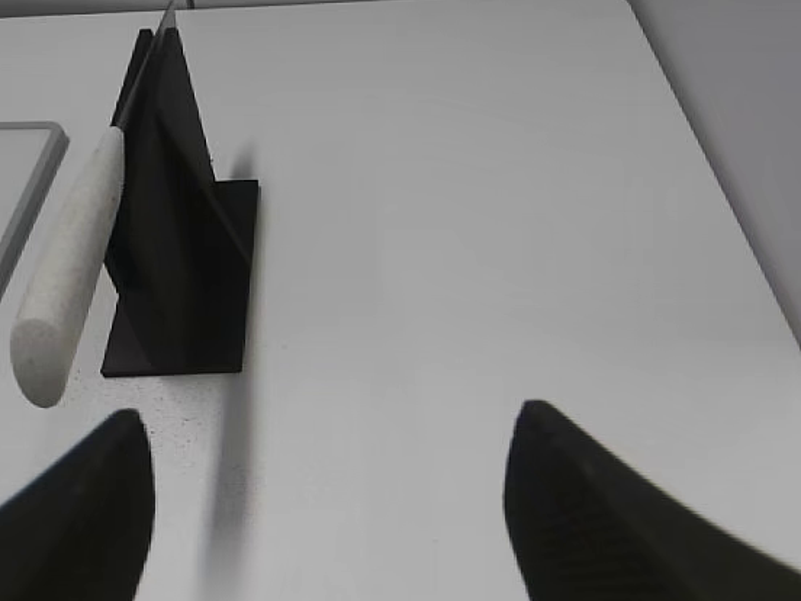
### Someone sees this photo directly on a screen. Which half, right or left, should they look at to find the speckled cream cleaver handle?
left

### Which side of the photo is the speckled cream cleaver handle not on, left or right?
right

